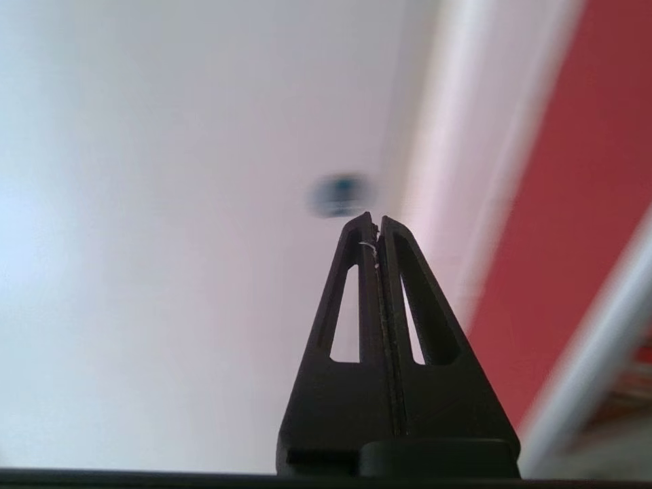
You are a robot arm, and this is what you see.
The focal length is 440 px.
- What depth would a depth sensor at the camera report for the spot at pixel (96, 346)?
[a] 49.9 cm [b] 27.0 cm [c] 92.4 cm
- a
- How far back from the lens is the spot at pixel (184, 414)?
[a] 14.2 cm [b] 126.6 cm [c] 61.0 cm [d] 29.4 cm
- c
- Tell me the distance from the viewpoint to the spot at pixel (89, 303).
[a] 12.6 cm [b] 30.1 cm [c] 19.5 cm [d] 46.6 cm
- d
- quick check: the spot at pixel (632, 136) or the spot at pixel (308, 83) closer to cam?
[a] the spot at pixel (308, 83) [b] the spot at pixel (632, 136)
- b
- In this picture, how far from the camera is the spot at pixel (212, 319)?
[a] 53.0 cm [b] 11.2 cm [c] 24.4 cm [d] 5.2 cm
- a
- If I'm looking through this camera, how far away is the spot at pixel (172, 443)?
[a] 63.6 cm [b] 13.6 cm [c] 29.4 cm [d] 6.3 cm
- a
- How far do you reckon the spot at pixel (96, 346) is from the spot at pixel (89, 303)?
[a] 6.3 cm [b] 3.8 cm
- a
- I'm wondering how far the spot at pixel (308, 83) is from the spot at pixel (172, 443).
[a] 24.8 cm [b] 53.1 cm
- b
